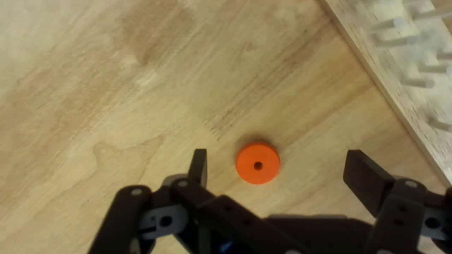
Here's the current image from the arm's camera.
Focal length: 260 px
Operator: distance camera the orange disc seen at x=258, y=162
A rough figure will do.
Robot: Roughly 22 cm.
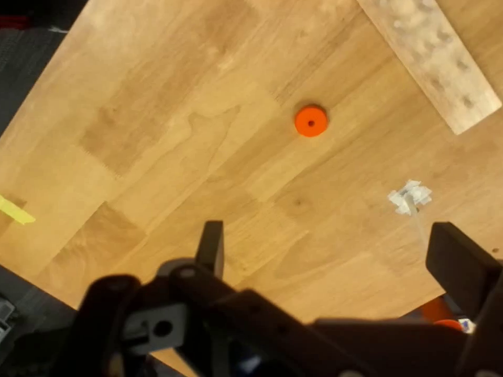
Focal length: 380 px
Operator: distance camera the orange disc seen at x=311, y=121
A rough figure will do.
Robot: Roughly 44 cm.
